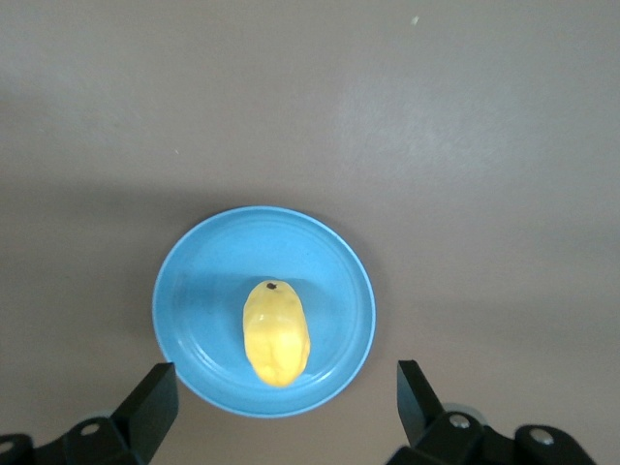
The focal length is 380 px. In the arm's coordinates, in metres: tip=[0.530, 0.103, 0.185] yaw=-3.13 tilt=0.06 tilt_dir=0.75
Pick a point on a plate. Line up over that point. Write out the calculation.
Plate: pixel (246, 246)
Spot straight below the gripper: (306, 270)
Gap right in the picture ≈ -0.054 m
Gap up in the picture ≈ 0.023 m
Picture right, in the arm's axes = (cos(yaw), sin(yaw)) = (cos(-3.13), sin(-3.13)) = (-1.000, -0.012)
Picture up, in the arm's axes = (-sin(yaw), cos(yaw)) = (0.012, -1.000)
Move = gap right * picture right + gap up * picture up = -0.054 * (-1.000, -0.012) + 0.023 * (0.012, -1.000) = (0.054, -0.022) m
Goal = tip + move = (0.530, 0.103) + (0.054, -0.022) = (0.584, 0.081) m
Distance to move = sqrt(0.054^2 + (-0.022)^2) = 0.058 m
Already lined up (within 0.02 m)? 0.058 >= 0.02, so no
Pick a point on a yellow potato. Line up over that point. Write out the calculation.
Yellow potato: pixel (276, 338)
Spot straight below the gripper: (306, 270)
Gap right in the picture ≈ -0.021 m
Gap up in the picture ≈ -0.039 m
Picture right, in the arm's axes = (cos(yaw), sin(yaw)) = (cos(-3.13), sin(-3.13)) = (-1.000, -0.012)
Picture up, in the arm's axes = (-sin(yaw), cos(yaw)) = (0.012, -1.000)
Move = gap right * picture right + gap up * picture up = -0.021 * (-1.000, -0.012) + (-0.039) * (0.012, -1.000) = (0.021, 0.039) m
Goal = tip + move = (0.530, 0.103) + (0.021, 0.039) = (0.551, 0.142) m
Distance to move = sqrt(0.021^2 + 0.039^2) = 0.044 m
Already lined up (within 0.02 m)? 0.044 >= 0.02, so no
